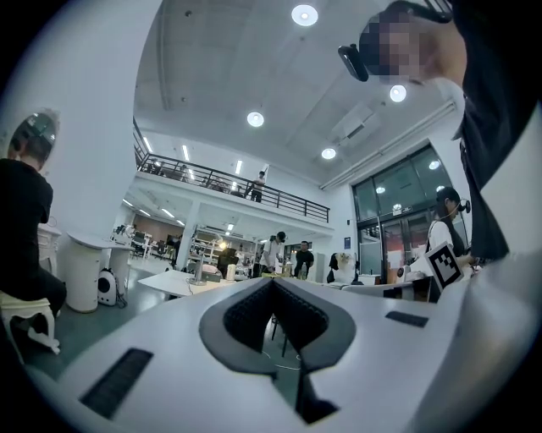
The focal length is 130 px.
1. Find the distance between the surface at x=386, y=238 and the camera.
The camera is 319.1 centimeters from the surface at x=386, y=238.
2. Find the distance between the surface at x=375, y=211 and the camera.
The camera is 378.6 centimeters from the surface at x=375, y=211.
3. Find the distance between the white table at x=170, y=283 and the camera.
The camera is 68.2 centimeters from the white table at x=170, y=283.
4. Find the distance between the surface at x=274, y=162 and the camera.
The camera is 506.8 centimeters from the surface at x=274, y=162.
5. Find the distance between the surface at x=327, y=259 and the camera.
The camera is 498.8 centimeters from the surface at x=327, y=259.
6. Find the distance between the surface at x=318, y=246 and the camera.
The camera is 569.4 centimeters from the surface at x=318, y=246.
